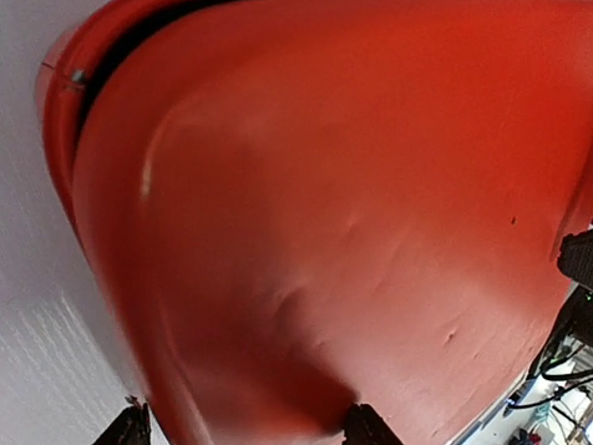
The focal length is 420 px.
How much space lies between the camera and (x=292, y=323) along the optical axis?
73mm

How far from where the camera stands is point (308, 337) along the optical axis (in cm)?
7.6

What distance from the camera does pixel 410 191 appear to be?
0.08 meters

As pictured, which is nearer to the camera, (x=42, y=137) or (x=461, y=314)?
(x=42, y=137)

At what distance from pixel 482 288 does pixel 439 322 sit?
0.02 metres

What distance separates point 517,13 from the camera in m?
0.08

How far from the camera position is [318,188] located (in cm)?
6.5

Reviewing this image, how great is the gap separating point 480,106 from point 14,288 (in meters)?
0.12

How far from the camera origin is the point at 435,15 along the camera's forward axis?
0.215ft

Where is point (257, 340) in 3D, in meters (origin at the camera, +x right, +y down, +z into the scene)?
(-0.006, 0.020, 0.070)

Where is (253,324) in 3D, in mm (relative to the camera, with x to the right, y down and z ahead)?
(-7, 17, 68)

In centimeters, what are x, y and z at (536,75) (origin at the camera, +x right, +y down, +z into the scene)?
(6.2, -3.6, 9.2)

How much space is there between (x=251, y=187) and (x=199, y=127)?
1.2cm

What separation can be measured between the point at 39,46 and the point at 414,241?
9.5 cm

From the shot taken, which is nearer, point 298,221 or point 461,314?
point 298,221

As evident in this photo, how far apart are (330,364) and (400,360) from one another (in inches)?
1.05

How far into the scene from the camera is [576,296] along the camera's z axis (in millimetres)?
438

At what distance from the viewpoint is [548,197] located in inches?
4.93

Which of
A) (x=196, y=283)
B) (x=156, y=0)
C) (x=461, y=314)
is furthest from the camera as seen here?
(x=461, y=314)

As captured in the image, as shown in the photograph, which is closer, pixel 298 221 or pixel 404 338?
pixel 298 221

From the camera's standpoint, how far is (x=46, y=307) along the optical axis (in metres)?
0.10

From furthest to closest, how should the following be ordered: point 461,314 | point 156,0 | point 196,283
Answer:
point 461,314 > point 156,0 > point 196,283

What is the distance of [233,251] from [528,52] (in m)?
0.08
